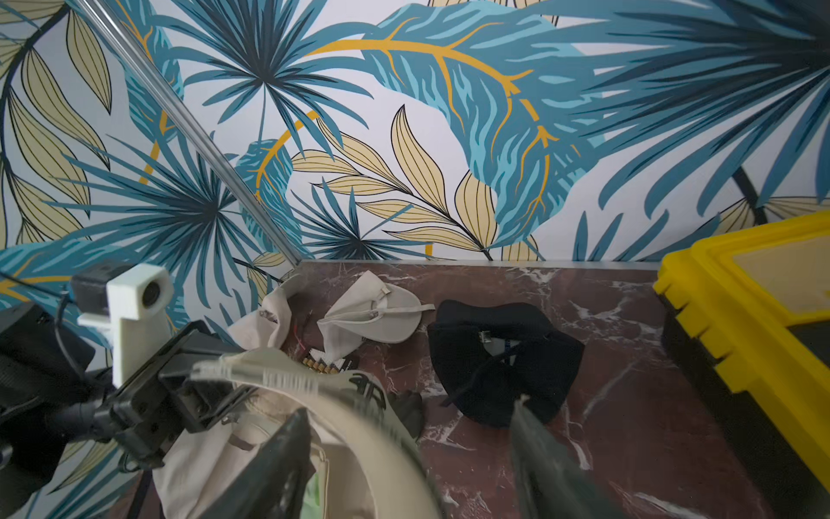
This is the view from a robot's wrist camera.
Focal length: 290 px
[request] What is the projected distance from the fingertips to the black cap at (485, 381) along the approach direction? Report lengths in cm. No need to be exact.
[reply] 25cm
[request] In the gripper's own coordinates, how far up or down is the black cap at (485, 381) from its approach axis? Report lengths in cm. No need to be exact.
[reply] 27cm down
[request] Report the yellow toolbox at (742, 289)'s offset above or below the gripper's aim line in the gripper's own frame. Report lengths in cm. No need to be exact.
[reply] 6cm down
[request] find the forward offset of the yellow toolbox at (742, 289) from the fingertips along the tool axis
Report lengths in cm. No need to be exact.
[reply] 16cm
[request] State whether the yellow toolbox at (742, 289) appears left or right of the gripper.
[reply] Right
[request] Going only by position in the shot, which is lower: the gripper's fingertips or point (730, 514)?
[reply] Point (730, 514)
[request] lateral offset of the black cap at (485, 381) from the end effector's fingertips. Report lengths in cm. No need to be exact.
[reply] 11cm to the right
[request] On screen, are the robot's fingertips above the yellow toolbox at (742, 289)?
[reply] No
